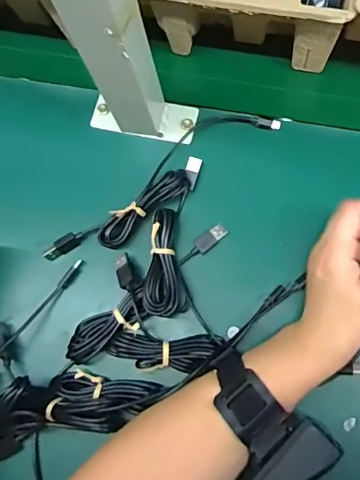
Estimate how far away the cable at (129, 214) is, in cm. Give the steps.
Edge pixels: (52, 260), (197, 171)
Physical span ≈ 15.0 cm
Apparent span = √((197 - 52)² + (260 - 171)²) = 170 px
Focal length ≈ 470 px
Depth = focal length × physical span / apparent span = 470 × 15.0 / 170 = 41.5 cm
